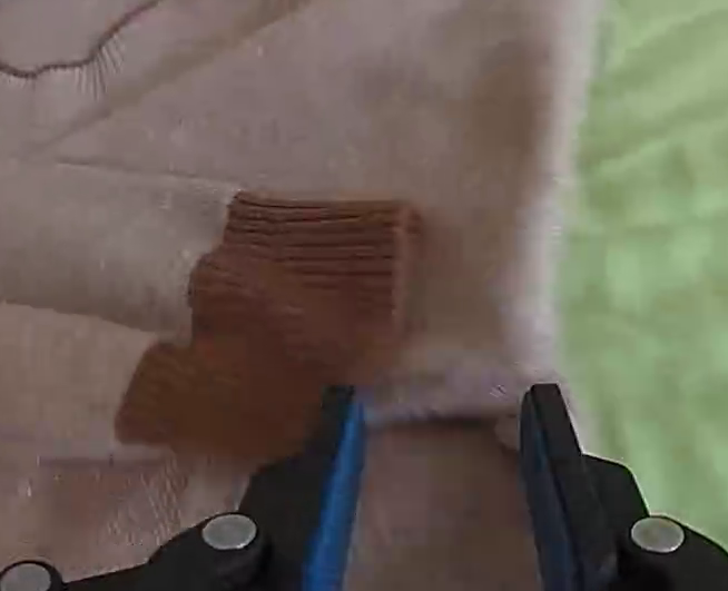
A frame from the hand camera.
Input: Looking at this photo, what's the depth of the spot at pixel (254, 318)? Use centimetres. Digits only.
Output: 17.4
Input: Estimate the depth separation of the spot at pixel (176, 11) relative to the spot at pixel (176, 501). Use centimetres. Digits only.
Output: 10.2
Input: For the log: distance between the spot at pixel (190, 150) and the spot at pixel (176, 11)? Use centimetres. Digits only.
Output: 8.7
Input: camera to the spot at pixel (587, 524) distance pls
Use centimetres. Digits only.
Output: 8.2
Input: In this photo, does the spot at pixel (104, 174) lie less than 10 centimetres from the point the shot was taken from? Reply YES or NO.
Output: NO
Input: What's the range from the camera to the spot at pixel (190, 150)? Use centimetres. Digits only.
Output: 23.5
Input: Report the depth value at the spot at pixel (71, 57). Use centimetres. Digits only.
Output: 30.4
Input: Between the spot at pixel (176, 501) and the spot at pixel (254, 318), what's the distance? Use centimetres. Digits only.
Output: 5.5
